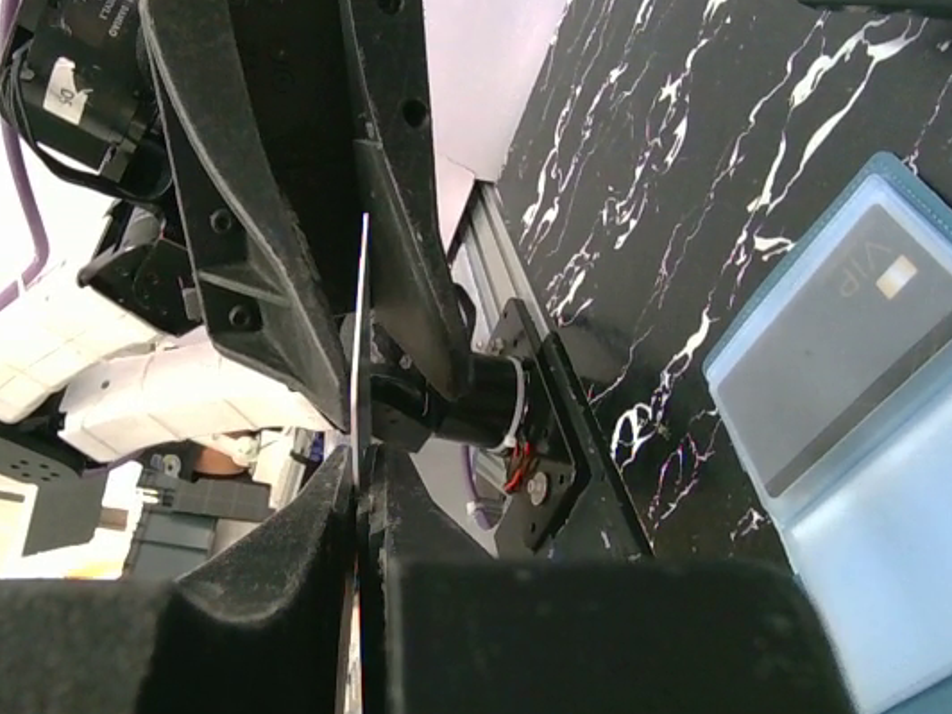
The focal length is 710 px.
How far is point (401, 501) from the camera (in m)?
0.104
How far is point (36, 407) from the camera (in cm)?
46.1
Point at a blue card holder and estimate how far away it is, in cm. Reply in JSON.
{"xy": [840, 378], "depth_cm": 21.6}
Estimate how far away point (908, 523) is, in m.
0.188
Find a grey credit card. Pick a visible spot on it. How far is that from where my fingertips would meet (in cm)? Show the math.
Where the fingertips would meet: pixel (363, 454), depth ≈ 14.9 cm
Grey credit card: pixel (879, 306), depth ≈ 20.8 cm
Forward = object depth - fingertip depth = 20.8 - 14.9 = 5.9 cm
Right of the fingertips ≈ 15.0 cm
Down from the fingertips ≈ -3.7 cm
Distance = √(forward² + right² + down²) = √(5.9² + 15.0² + (-3.7)²) = 16.5 cm
